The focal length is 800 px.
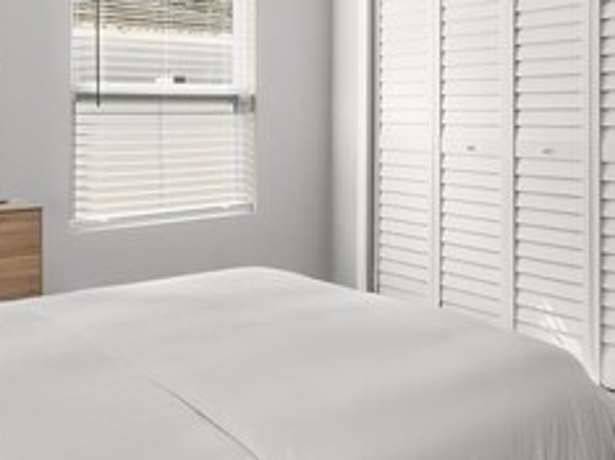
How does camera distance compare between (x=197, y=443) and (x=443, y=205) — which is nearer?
(x=197, y=443)

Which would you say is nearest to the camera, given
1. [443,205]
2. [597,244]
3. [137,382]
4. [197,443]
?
[197,443]

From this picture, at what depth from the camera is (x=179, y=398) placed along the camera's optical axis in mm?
1752

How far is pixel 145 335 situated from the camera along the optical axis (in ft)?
7.10

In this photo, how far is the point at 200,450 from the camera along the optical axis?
1.51 meters

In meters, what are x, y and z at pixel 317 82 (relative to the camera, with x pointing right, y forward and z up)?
(0.07, 4.69, 0.88)

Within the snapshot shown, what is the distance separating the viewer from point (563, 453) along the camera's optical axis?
5.99 ft

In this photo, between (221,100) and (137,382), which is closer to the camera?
(137,382)

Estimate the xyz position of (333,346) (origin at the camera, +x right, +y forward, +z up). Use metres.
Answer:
(0.08, 2.03, -0.27)

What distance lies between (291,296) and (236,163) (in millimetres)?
2109

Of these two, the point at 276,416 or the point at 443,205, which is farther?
the point at 443,205

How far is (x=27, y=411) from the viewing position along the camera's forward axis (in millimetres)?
1677

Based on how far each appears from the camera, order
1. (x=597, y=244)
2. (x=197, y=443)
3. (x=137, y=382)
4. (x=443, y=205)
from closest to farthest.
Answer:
(x=197, y=443) < (x=137, y=382) < (x=597, y=244) < (x=443, y=205)

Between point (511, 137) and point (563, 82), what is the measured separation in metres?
0.39

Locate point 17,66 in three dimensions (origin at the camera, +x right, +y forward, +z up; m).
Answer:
(-1.27, 3.73, 0.75)

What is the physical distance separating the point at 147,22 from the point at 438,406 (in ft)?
9.81

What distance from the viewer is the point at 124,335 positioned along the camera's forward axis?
7.14ft

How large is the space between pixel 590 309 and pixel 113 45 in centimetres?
257

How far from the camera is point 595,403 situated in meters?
1.94

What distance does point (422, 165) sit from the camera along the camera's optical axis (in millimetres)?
4246

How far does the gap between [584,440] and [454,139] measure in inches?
92.1

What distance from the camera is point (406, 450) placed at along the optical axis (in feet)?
5.27

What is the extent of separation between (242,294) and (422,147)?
1.95 meters
